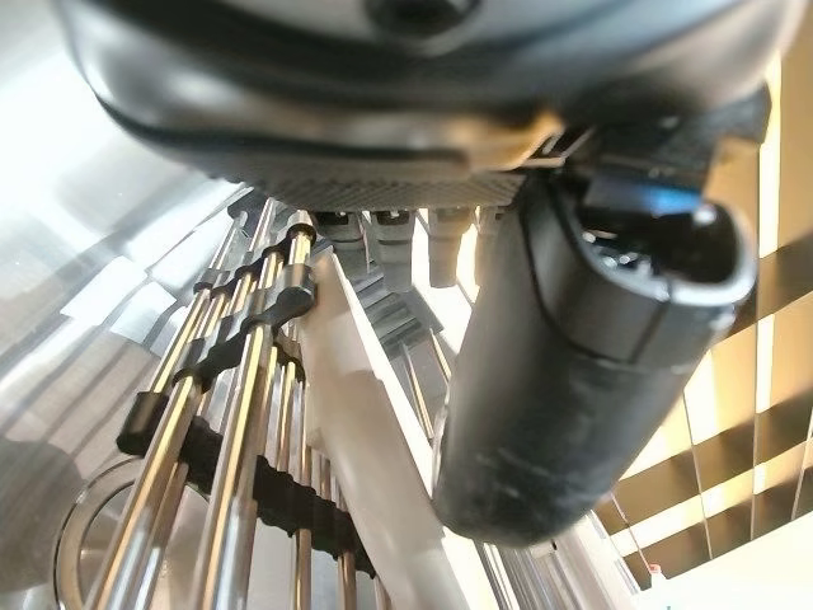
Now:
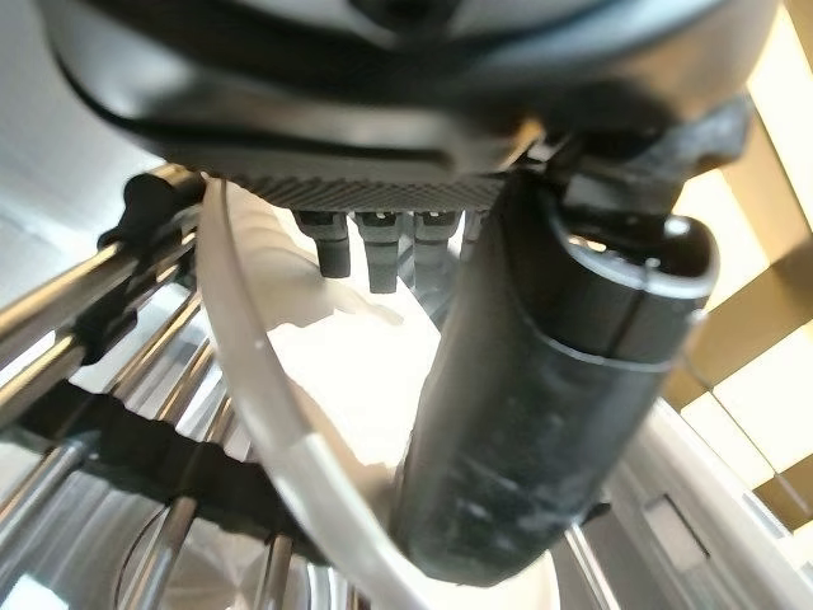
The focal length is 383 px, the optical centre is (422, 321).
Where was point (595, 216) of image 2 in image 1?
on the gripper
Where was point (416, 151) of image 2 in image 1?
on the gripper
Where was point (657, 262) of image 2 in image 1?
on the gripper
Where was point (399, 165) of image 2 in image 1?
on the gripper
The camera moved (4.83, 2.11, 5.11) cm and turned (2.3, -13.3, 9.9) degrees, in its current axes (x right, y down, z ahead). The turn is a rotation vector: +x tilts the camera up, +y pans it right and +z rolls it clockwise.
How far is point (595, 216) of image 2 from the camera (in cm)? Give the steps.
In image 1: it moves with the camera, so can't triangulate
Depth by eye ≈ 5.5 cm
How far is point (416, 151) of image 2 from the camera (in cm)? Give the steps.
In image 1: it moves with the camera, so can't triangulate
Depth by eye ≈ 5.5 cm
